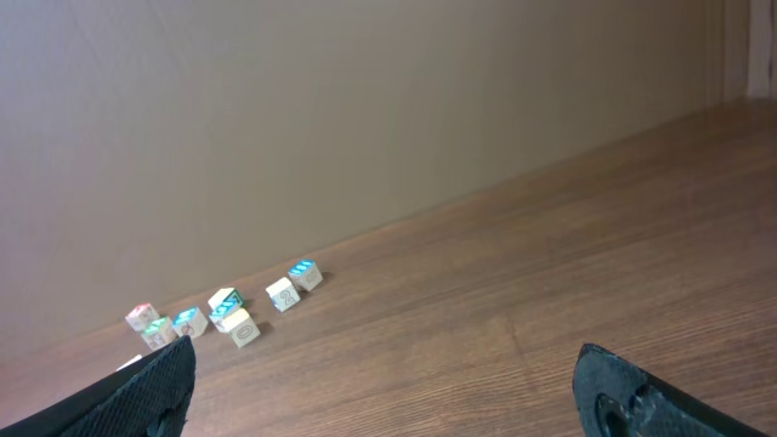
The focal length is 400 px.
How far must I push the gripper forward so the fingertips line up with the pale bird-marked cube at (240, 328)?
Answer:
The pale bird-marked cube at (240, 328) is 30 centimetres ahead.
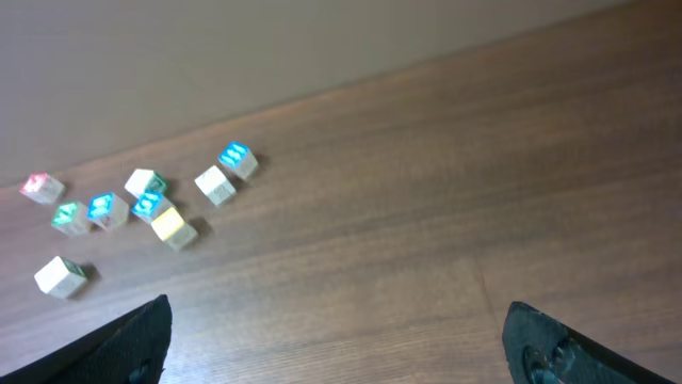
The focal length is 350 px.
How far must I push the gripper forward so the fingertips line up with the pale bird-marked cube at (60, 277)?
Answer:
The pale bird-marked cube at (60, 277) is 23 centimetres ahead.
